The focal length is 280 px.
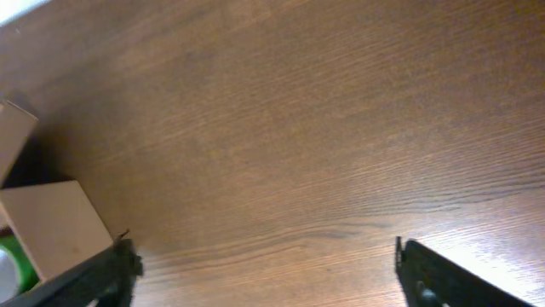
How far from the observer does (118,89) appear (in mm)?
375

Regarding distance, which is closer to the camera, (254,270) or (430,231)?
(430,231)

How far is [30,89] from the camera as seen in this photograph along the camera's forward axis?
1.326ft

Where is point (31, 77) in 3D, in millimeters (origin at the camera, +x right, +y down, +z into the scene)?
(-351, -111, 403)

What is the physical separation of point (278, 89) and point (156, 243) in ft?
0.853

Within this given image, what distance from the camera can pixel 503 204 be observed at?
0.952 feet

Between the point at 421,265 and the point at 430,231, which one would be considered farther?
the point at 430,231

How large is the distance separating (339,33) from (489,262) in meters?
0.300

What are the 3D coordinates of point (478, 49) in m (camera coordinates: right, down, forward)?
(0.221, -0.109, 0.290)

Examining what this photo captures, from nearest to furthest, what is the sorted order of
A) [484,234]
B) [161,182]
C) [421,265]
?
[421,265] → [484,234] → [161,182]

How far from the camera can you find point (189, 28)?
0.352 m

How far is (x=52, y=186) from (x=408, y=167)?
1.449 ft

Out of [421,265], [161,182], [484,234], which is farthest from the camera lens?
[161,182]

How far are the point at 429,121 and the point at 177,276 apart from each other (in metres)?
0.365

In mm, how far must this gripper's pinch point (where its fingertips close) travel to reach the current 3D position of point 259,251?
265

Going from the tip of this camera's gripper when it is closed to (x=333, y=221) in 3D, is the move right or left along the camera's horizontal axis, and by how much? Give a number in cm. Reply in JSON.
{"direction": "right", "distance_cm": 7.5}

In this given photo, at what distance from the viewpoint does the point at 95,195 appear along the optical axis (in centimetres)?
38.8

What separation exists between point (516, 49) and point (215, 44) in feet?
1.082

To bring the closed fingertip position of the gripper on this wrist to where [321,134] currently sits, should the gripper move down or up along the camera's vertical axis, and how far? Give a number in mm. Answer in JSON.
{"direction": "up", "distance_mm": 56}

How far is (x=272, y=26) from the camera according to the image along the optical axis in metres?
0.331

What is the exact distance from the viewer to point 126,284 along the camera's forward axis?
8.7 cm

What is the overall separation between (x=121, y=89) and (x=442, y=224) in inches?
17.02

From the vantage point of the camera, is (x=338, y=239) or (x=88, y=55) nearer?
(x=338, y=239)

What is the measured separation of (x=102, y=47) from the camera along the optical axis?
37.8 cm

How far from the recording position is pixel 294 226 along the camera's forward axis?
33.4cm

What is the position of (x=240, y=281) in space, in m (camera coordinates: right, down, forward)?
(-0.037, 0.164, 0.350)

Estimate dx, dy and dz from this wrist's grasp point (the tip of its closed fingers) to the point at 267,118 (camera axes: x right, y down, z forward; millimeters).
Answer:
(-2, -76, 241)
